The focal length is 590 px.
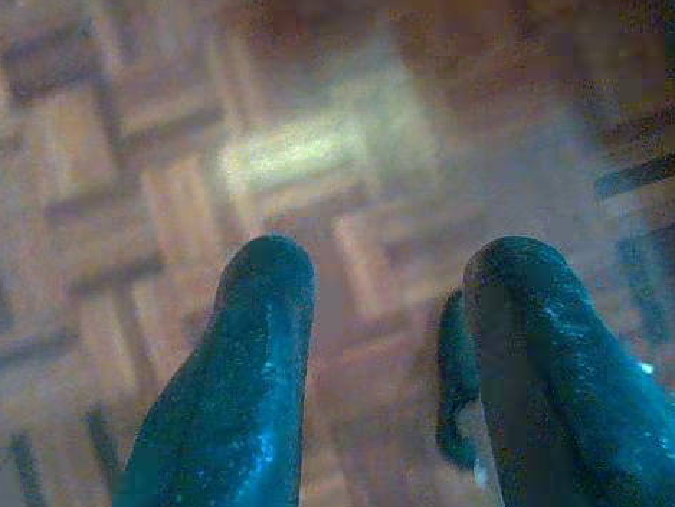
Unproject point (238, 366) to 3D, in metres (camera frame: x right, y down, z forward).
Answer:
(-0.011, 0.012, 0.064)

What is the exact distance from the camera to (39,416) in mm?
693

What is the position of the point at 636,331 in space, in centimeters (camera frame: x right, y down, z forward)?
(32.9, 8.7, 63.2)

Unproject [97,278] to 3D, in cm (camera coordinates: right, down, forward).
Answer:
(-28.3, 3.0, 68.5)

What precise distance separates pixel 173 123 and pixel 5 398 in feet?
1.262

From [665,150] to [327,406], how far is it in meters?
0.472

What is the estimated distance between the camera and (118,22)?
2.231 ft

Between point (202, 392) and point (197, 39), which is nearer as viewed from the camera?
point (202, 392)

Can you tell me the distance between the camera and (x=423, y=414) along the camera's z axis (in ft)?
2.138

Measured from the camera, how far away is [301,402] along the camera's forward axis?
0.071 meters

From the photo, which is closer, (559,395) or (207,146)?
(559,395)

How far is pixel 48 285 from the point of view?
0.691 m

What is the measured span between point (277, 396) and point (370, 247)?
1.947ft

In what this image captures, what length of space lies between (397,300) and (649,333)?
0.915 ft

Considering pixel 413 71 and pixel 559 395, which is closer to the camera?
pixel 559 395

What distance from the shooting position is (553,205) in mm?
637

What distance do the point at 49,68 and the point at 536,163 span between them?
0.579 m

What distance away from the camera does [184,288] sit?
26.59 inches

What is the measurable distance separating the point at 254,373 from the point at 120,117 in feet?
2.251

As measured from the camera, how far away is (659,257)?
62.9cm

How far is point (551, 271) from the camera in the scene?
0.085m
